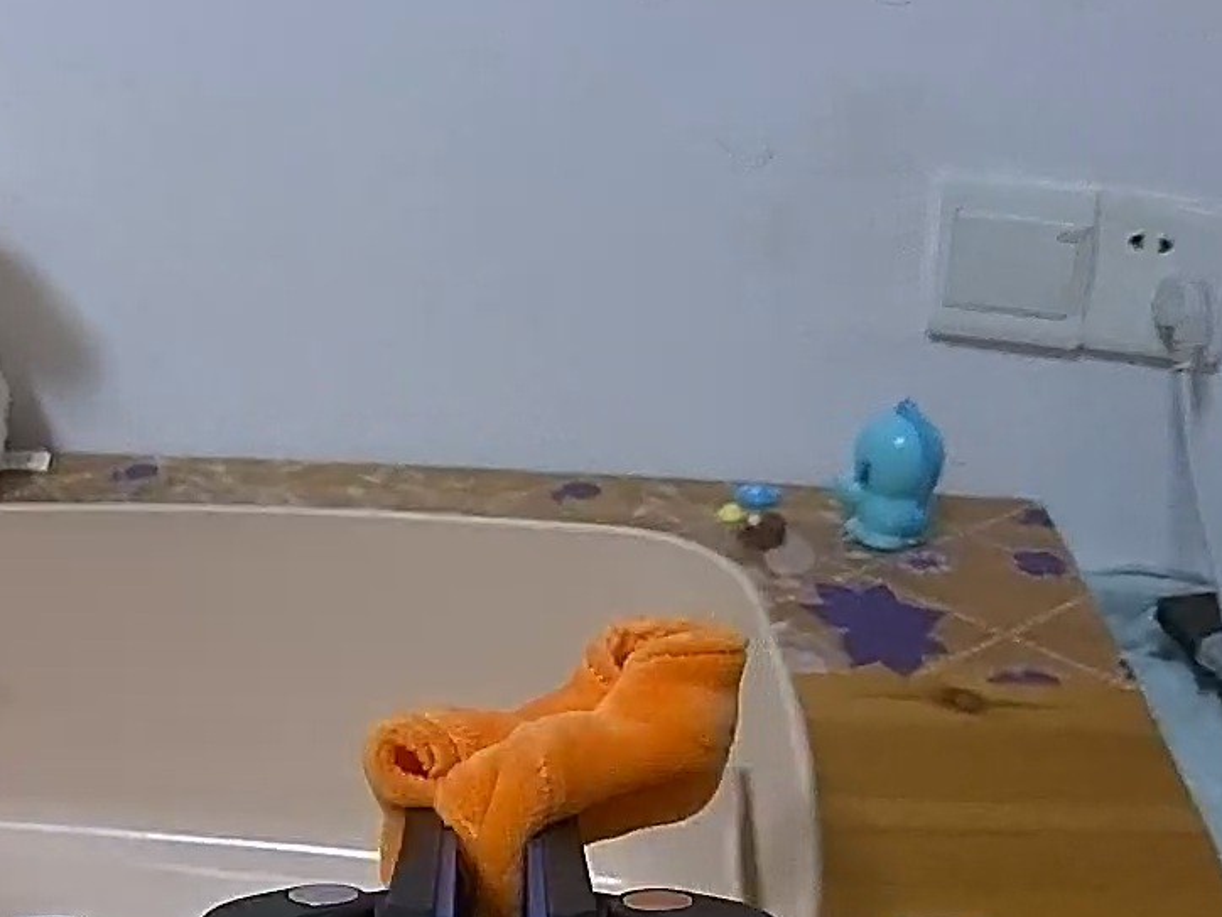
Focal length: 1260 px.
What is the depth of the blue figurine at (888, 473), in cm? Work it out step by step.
Real span ≈ 7.5 cm
Opposite edges: (869, 548), (908, 399)
Span in the image = √((908 − 869)² + (548 − 399)²) = 154 px
Distance from the camera = focal length × real span ÷ span in the image = 1260 × 7.5 ÷ 154 = 61.4 cm
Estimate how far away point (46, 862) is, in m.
0.386
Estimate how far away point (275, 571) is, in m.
0.360
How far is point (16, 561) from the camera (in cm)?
36.6
